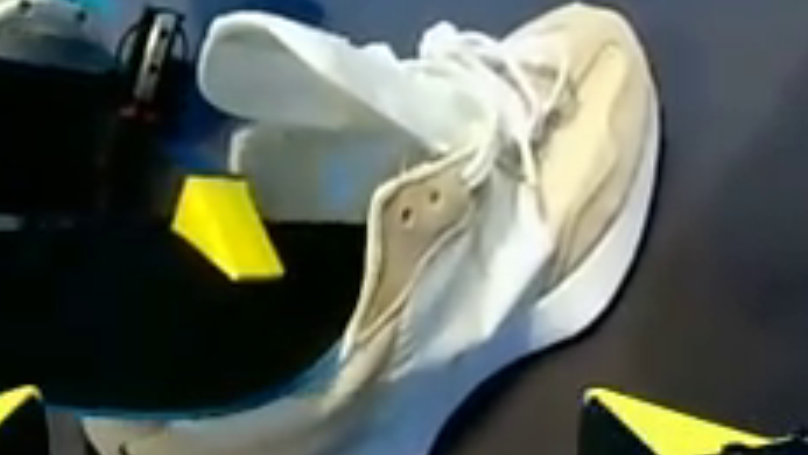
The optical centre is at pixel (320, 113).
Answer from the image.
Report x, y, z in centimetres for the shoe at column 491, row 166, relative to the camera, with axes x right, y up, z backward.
(5.9, -1.5, -24.8)
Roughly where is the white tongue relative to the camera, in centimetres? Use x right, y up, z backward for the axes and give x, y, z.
(-1.2, 1.7, -23.8)
